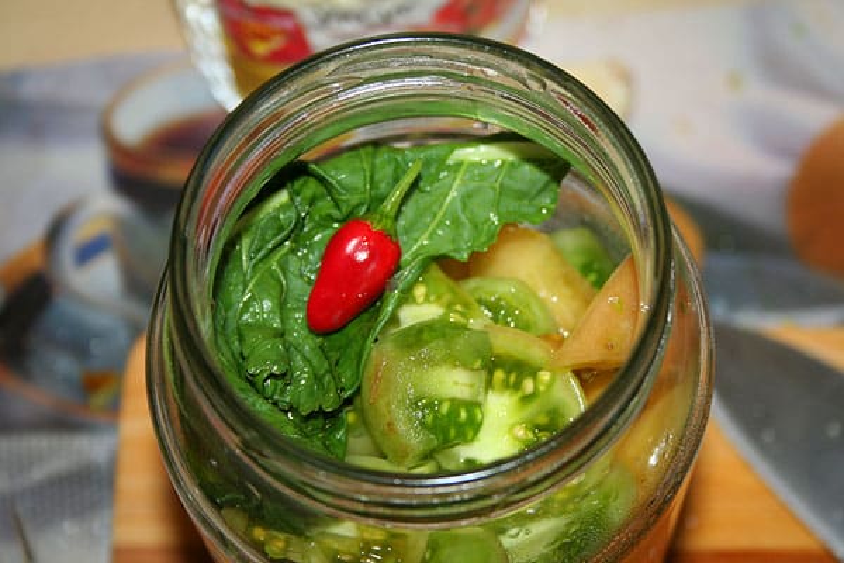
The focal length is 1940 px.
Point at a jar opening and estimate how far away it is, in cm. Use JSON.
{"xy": [417, 110], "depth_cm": 34.3}
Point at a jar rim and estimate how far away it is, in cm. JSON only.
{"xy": [574, 434], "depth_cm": 29.5}
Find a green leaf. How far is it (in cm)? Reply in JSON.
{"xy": [301, 241], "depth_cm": 34.9}
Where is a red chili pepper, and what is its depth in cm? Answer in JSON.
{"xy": [357, 263], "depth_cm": 33.5}
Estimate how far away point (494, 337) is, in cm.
32.9
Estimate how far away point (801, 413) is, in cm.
43.5
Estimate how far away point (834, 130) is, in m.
0.516
